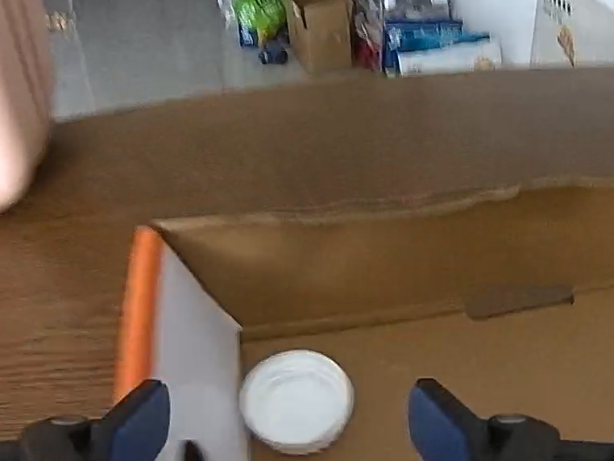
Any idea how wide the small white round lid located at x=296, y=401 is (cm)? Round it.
I'd estimate 4 cm.
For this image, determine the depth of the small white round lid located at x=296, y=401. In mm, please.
224 mm or so.
